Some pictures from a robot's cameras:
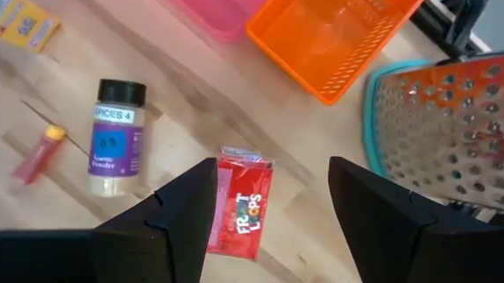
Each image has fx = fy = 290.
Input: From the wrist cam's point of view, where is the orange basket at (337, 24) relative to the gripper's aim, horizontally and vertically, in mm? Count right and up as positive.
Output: (89, 48)
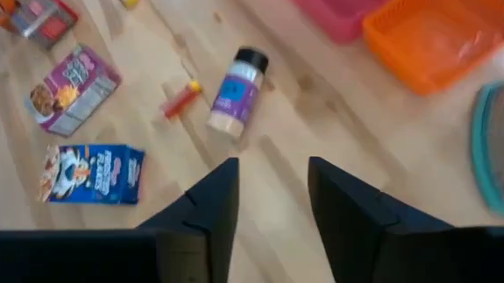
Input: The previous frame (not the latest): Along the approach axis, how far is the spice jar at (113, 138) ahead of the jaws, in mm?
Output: 145
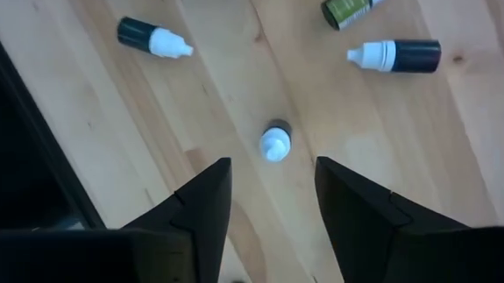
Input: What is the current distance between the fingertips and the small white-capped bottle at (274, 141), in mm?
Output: 49
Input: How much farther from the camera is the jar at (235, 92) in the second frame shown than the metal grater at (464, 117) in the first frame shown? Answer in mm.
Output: 127
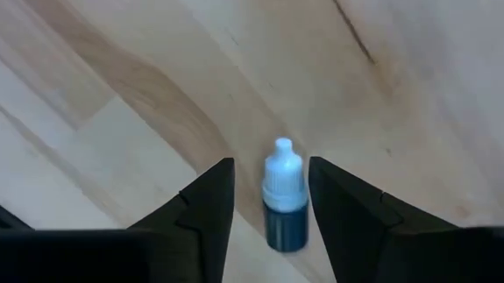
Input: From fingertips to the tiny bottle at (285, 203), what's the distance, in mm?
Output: 13
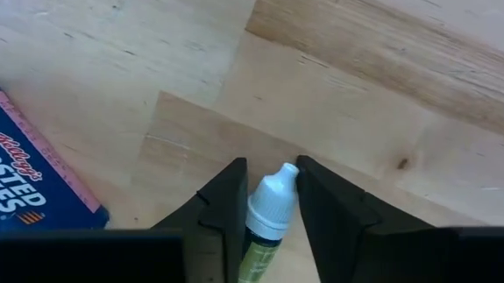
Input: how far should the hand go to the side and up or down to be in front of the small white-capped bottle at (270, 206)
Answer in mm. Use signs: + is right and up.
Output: (-4, -4)
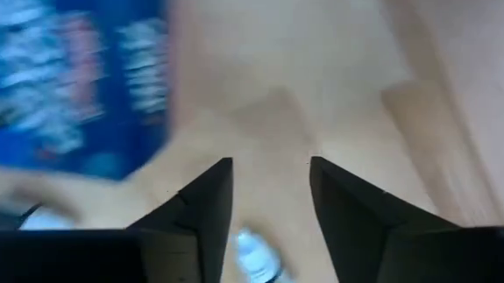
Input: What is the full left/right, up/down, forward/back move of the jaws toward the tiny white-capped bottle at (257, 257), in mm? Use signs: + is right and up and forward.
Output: (-7, -62, 19)
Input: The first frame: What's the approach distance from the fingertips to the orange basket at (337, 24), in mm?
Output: 253
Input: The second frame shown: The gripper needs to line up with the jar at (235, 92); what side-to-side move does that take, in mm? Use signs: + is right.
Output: -30
